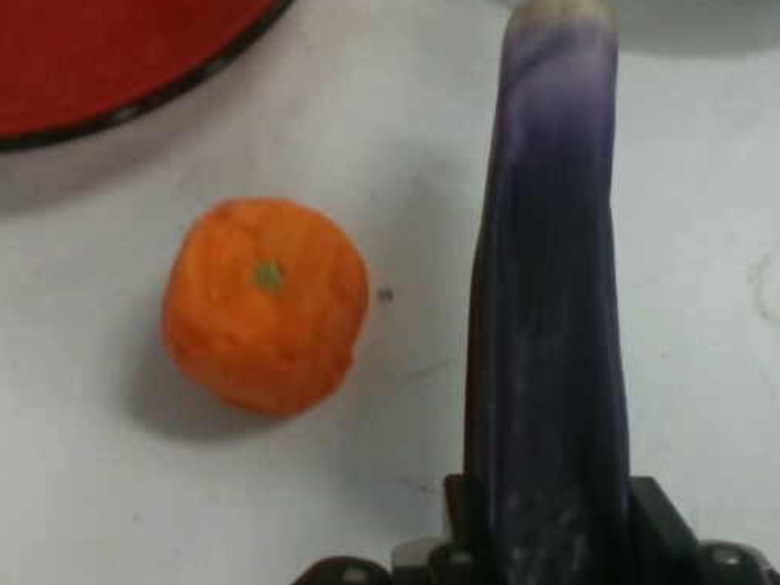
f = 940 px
(1) At which pixel can you see a long purple eggplant, and how far away, in m?
Solution: <552, 329>, 0.18 metres
(2) Is the small orange small enough across to fit a 0.08 metres opening?
Solution: Yes.
(3) Point to the red plate.
Solution: <53, 53>
